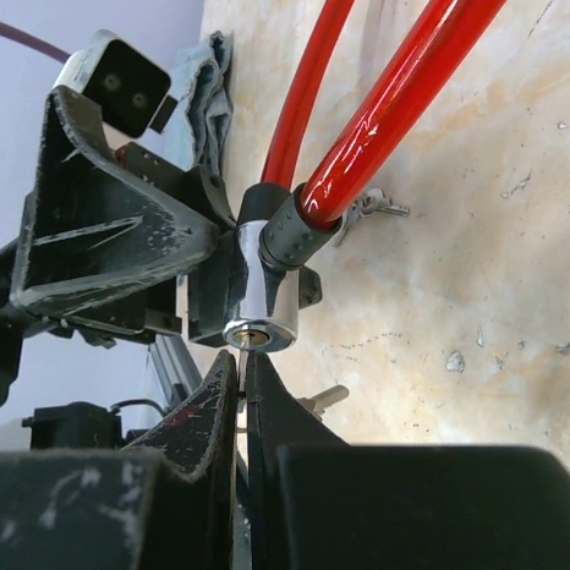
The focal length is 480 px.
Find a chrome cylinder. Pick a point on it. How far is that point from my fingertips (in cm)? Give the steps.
Where the fingertips would meet: at (248, 359), depth ~ 14.9 cm
Chrome cylinder: at (262, 307), depth ~ 14.5 cm
Ahead = object depth - fingertip depth = 14.5 - 14.9 = -0.4 cm
Right of the fingertips ~ 0.4 cm
Down from the fingertips ~ -1.6 cm
Total distance = sqrt(ahead**2 + right**2 + down**2) = sqrt((-0.4)**2 + 0.4**2 + (-1.6)**2) = 1.7 cm
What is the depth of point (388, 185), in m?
0.219
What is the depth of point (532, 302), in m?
0.148
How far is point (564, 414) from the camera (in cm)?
13.7
